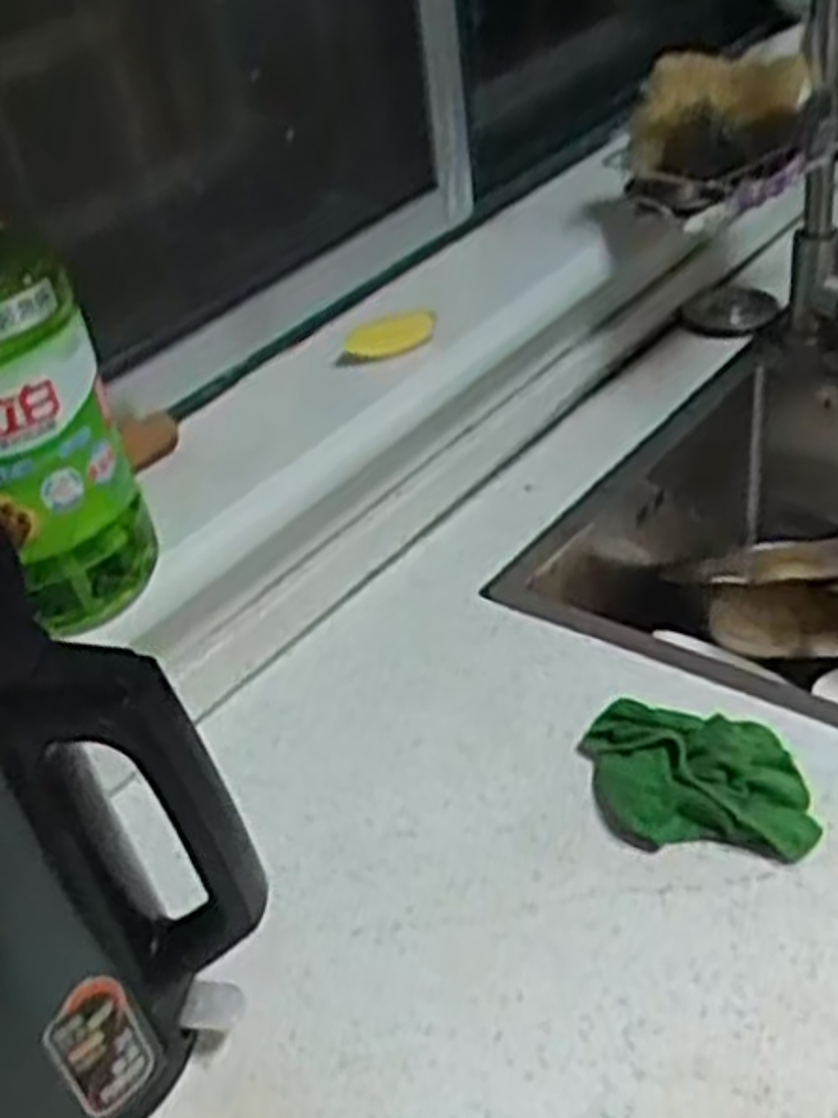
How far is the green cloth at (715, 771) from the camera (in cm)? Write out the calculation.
Opposite edges: (578, 751), (809, 794)
True size: about 13.1 cm
Size in pixels = sqrt((809 - 578)^2 + (794 - 751)^2) = 235 px
Focal length: about 1250 px
Depth = focal length * true size / size in pixels = 1250 * 13.1 / 235 = 69.7 cm
